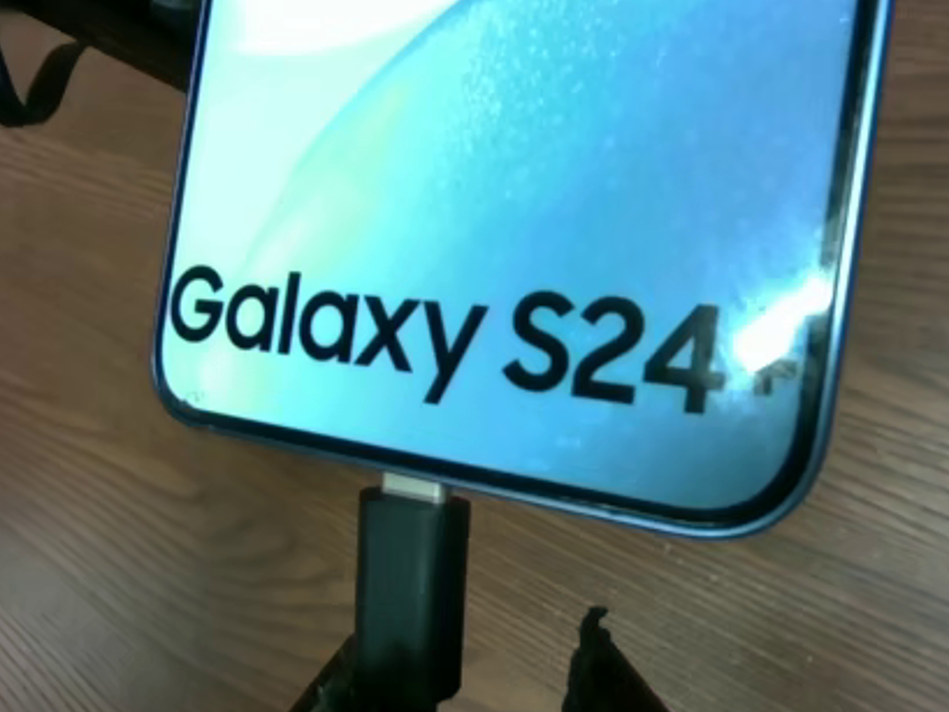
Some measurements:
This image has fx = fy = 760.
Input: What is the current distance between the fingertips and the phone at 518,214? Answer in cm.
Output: 5.8 centimetres.
